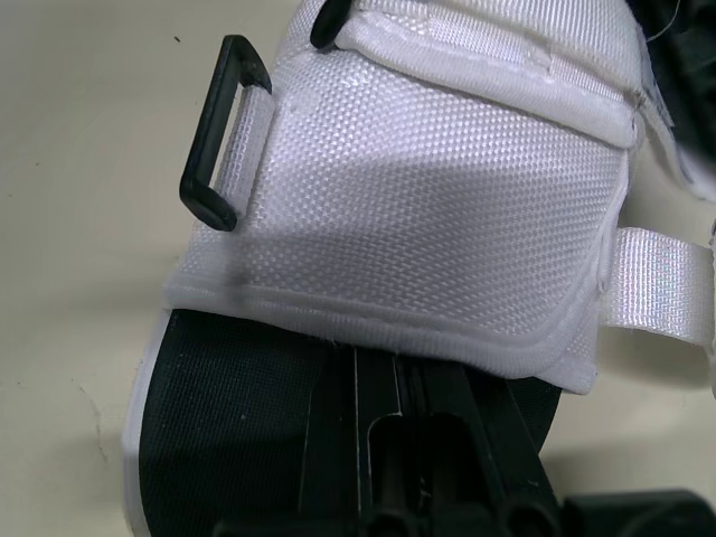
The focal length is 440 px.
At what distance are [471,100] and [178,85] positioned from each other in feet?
0.310

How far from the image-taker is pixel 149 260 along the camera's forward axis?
10.8 cm

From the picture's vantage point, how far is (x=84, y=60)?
0.406ft

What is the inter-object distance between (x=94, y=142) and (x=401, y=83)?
87 mm

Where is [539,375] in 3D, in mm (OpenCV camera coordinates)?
(33, 19, 79)

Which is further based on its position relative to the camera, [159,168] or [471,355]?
[159,168]

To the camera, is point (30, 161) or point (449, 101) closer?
point (449, 101)

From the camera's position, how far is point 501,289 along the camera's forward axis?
0.075 meters

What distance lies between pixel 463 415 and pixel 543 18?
0.072 m

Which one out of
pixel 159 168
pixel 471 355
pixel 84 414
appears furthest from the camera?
pixel 159 168

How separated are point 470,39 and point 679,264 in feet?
0.268

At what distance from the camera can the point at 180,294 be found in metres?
0.082

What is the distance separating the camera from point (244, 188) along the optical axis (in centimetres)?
7.5

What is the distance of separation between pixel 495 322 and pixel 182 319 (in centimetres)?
6.0

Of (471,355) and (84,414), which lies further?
(84,414)

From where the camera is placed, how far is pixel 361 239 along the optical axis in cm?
7.3

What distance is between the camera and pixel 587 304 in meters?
0.086

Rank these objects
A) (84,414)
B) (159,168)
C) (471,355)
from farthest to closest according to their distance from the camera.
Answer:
(159,168)
(84,414)
(471,355)

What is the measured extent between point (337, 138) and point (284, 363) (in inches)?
1.73

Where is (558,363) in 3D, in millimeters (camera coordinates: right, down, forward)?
(37, 18, 81)

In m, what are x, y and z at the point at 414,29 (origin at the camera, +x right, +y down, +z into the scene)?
(0.009, -0.042, 0.076)

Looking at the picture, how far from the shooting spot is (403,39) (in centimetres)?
7.6

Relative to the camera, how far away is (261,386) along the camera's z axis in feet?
0.289
